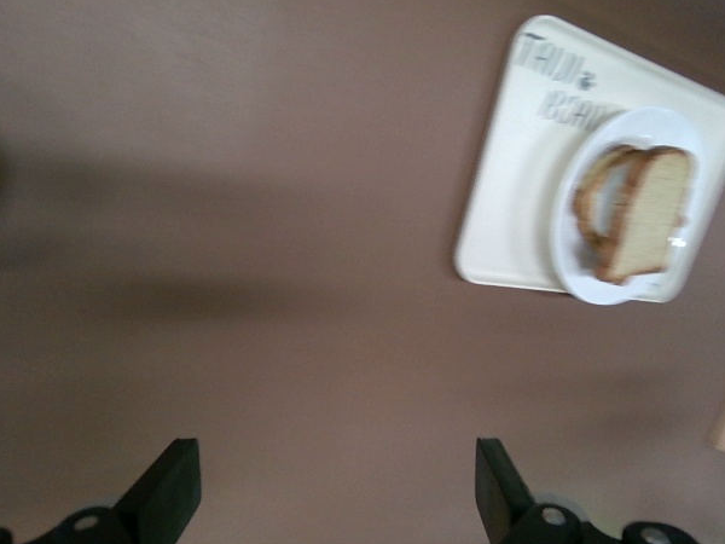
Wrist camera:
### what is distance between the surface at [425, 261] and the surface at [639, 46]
32.7 centimetres

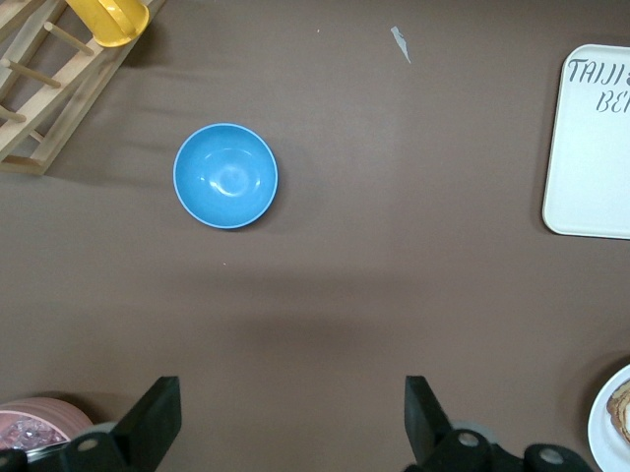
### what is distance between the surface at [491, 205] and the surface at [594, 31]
27.5 centimetres

